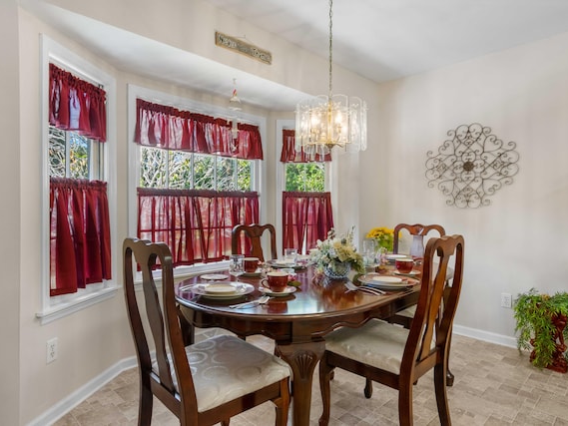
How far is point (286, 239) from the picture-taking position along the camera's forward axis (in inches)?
151

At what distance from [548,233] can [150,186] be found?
135 inches

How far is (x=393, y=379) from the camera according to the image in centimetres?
171

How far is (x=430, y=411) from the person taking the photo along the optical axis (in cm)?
221

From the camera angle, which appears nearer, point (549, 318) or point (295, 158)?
point (549, 318)

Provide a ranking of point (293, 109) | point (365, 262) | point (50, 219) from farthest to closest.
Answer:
point (293, 109)
point (365, 262)
point (50, 219)

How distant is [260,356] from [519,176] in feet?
9.57

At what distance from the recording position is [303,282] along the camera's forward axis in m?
2.11

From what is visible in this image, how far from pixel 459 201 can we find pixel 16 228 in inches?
143

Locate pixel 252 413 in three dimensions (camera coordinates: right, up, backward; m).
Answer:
(-0.20, -1.24, -2.19)

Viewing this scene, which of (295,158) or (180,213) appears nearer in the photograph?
(180,213)

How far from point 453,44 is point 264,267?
2635 millimetres

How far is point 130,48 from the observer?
232cm

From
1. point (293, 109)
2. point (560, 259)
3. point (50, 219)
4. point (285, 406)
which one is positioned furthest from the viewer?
point (293, 109)

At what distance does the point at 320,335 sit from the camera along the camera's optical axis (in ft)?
5.17

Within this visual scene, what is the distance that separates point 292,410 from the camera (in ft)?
5.24

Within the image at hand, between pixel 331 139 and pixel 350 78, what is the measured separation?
1.79m

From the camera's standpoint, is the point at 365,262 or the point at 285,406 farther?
the point at 365,262

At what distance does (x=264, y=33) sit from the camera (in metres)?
2.90

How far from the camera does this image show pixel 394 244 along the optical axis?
325 centimetres

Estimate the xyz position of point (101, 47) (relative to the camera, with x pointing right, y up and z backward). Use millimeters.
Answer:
(-1200, 1088, -2308)

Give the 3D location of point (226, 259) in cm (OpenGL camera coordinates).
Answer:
(-56, -46, -344)

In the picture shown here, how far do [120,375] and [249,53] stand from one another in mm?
2636
